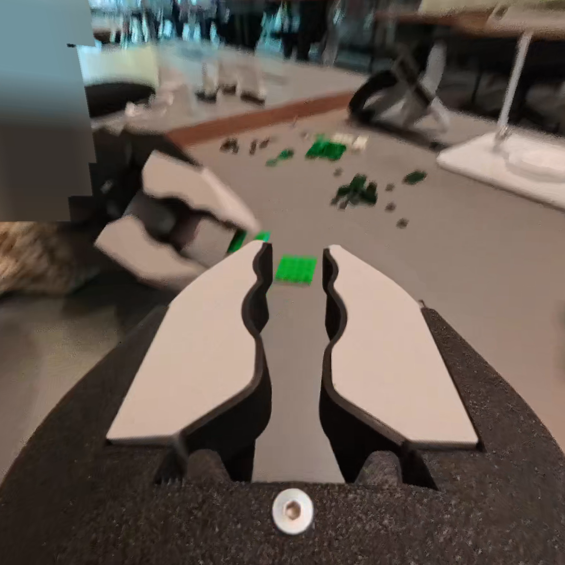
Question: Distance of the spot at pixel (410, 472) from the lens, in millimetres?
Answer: 64

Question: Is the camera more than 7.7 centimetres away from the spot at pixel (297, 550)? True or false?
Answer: false

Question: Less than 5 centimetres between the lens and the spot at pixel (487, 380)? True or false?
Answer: false

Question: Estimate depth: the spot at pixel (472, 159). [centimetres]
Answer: 45.5

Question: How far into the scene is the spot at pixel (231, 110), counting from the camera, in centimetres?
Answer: 59.9

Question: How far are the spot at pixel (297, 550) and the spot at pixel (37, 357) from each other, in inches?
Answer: 10.7

